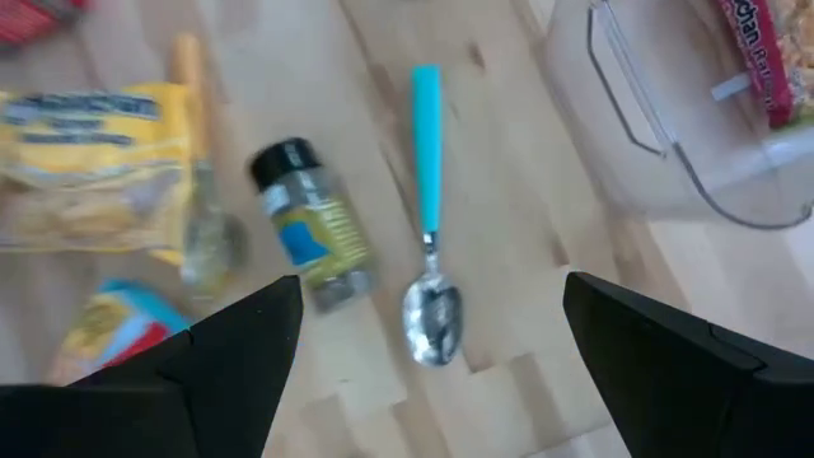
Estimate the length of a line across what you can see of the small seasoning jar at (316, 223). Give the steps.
Physical span ≈ 10.1 cm
Endpoints: (276, 143), (352, 295)
Span in pixels = √((352 − 276)² + (295 − 143)²) = 170 px
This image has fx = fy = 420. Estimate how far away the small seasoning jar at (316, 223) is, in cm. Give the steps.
Distance = focal length × physical span ÷ span in pixels = 420 × 10.1 ÷ 170 = 25.0 cm
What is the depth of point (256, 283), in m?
0.285
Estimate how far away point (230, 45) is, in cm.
29.9
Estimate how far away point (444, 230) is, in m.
0.279
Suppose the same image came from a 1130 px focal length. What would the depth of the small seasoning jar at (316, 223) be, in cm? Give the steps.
Distance = focal length × physical span ÷ span in pixels = 1130 × 10.1 ÷ 170 = 67.1 cm
